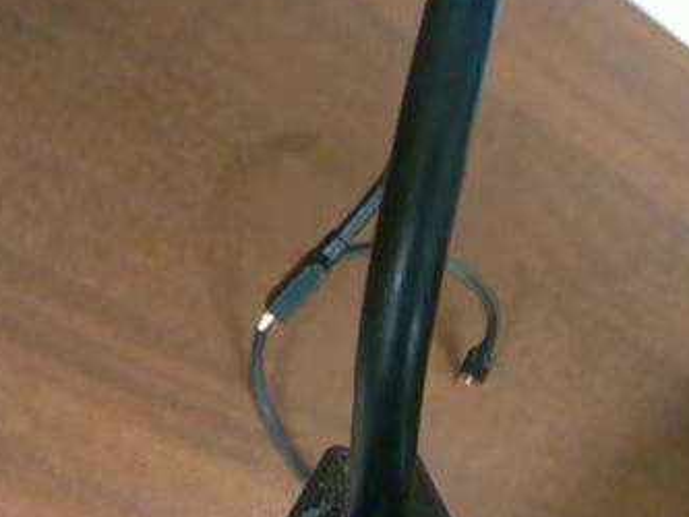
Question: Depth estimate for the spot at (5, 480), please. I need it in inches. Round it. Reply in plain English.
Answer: About 12 inches.

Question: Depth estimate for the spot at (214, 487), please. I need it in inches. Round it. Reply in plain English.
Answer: About 13 inches.

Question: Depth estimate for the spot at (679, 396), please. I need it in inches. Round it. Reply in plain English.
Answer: About 17 inches.

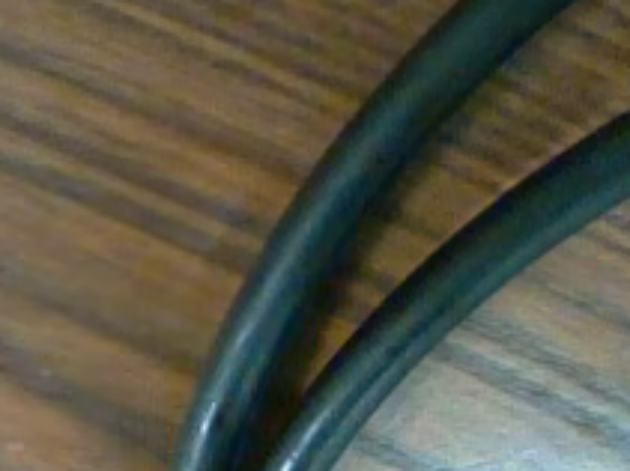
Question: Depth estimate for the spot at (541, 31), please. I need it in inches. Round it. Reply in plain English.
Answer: About 3 inches.

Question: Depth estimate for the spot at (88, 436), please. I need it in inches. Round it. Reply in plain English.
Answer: About 3 inches.

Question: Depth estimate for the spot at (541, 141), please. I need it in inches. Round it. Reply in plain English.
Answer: About 3 inches.

